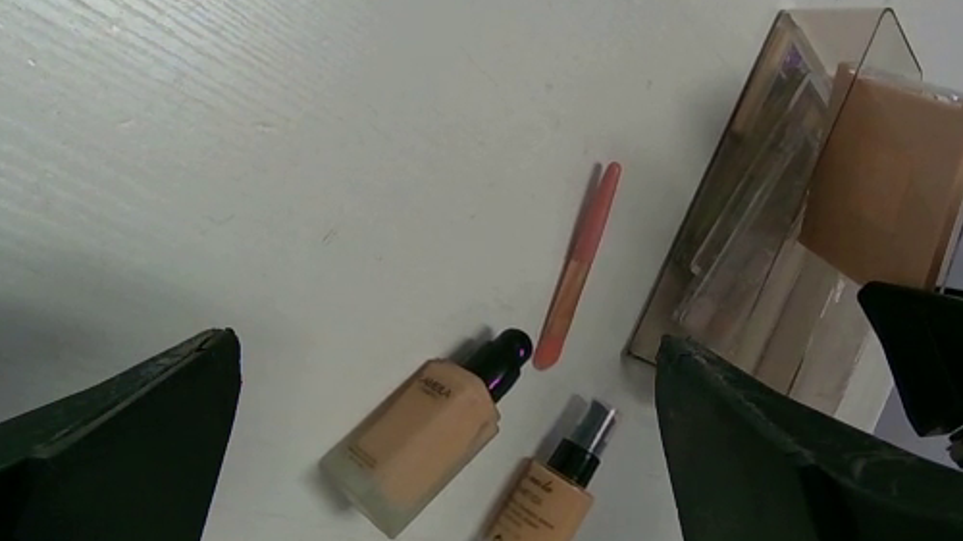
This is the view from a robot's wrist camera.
Operator: Which side should the gripper move toward to increase its distance from the beige bottle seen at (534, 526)?
Robot: left
Operator: Does the black cap seen at (495, 362) have to be pushed rightward to align with the gripper, assuming the gripper remains in place?
Robot: no
Operator: To reach the black cap seen at (495, 362) in this image, which way should the beige bottle go vertically?
Robot: up
